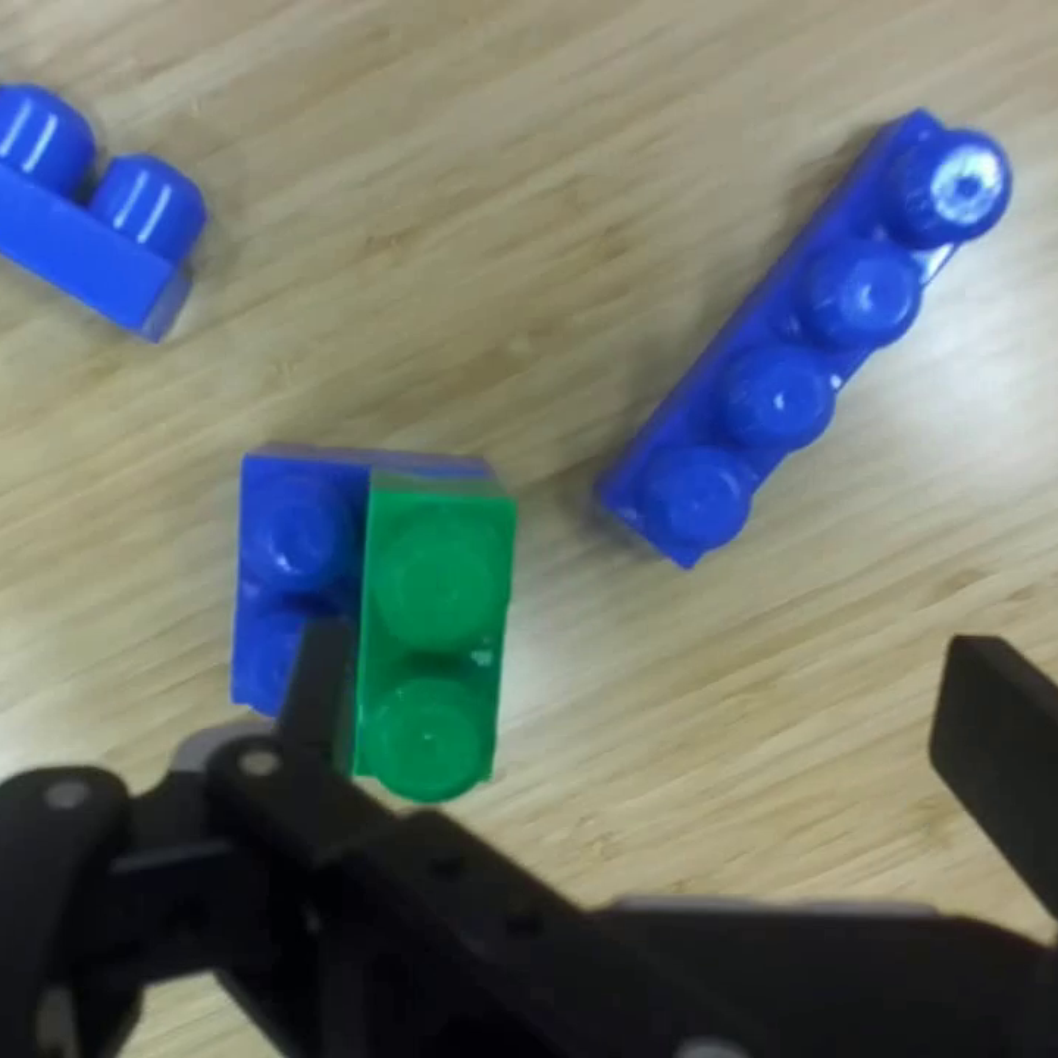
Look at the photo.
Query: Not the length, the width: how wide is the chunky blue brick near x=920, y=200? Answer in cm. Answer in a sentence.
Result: The width of the chunky blue brick near x=920, y=200 is 3.3 centimeters.
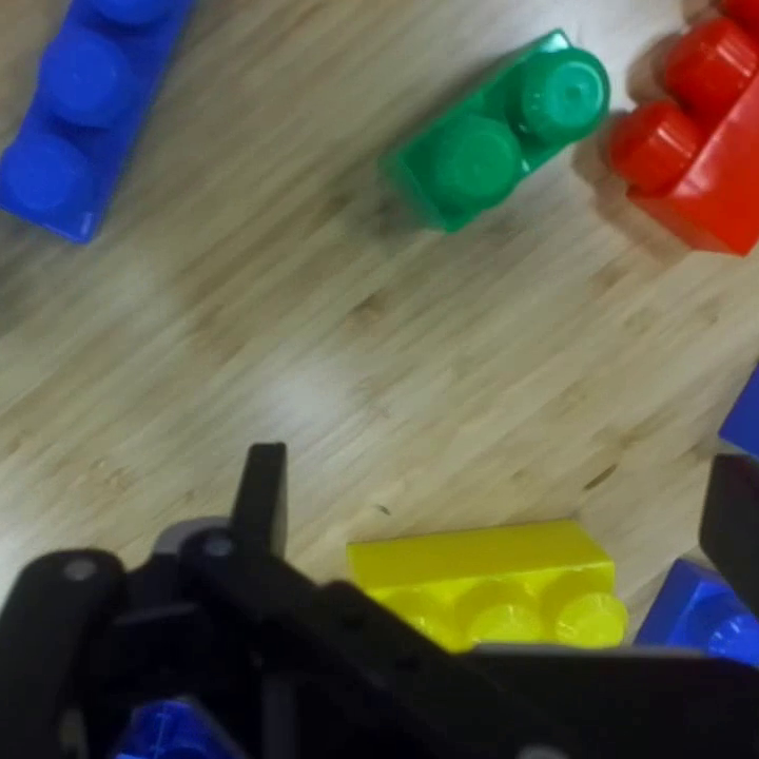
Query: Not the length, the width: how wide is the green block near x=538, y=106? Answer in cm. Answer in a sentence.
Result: The width of the green block near x=538, y=106 is 3.0 centimeters.
